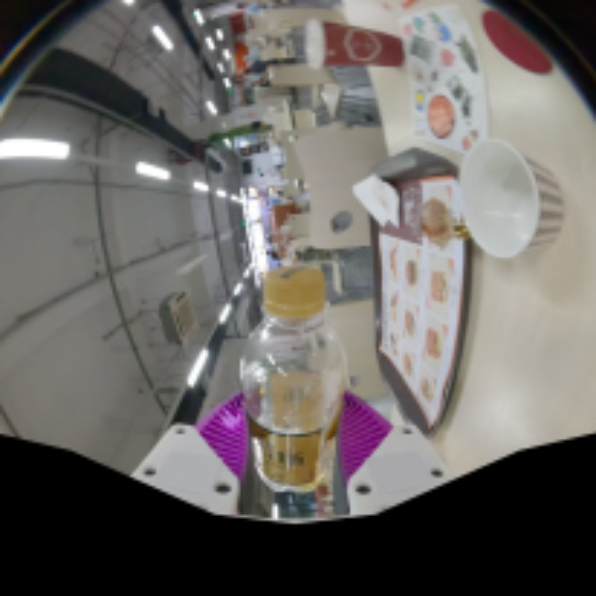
### Check whether the camera can see a patterned mat.
Yes.

### Find a bottle and give the pixel.
<293, 377>

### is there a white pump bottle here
No.

